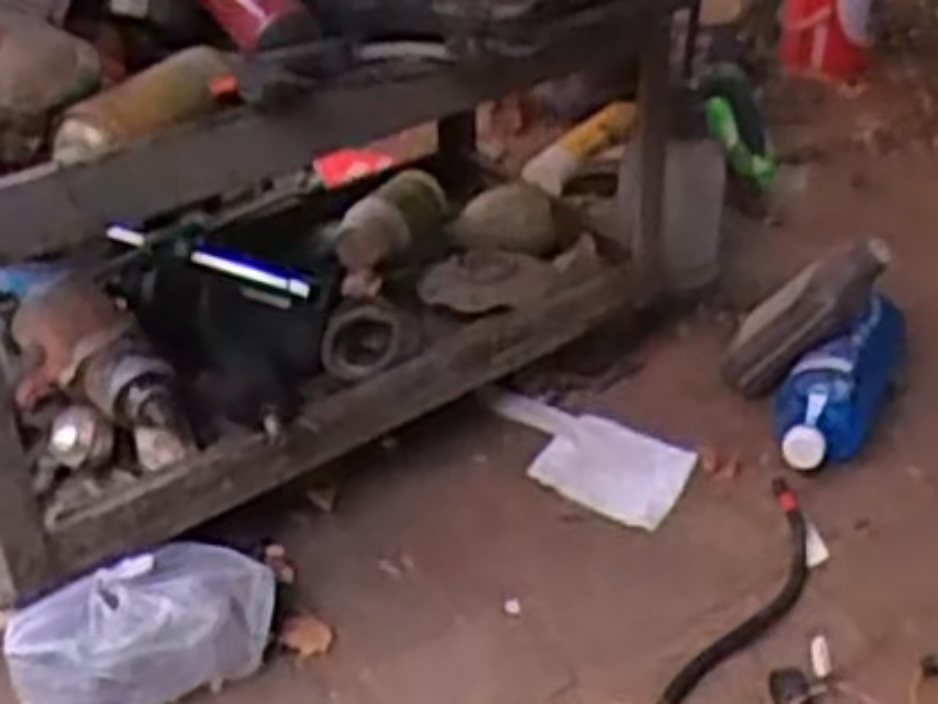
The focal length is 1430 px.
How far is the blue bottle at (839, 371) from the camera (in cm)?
142.1
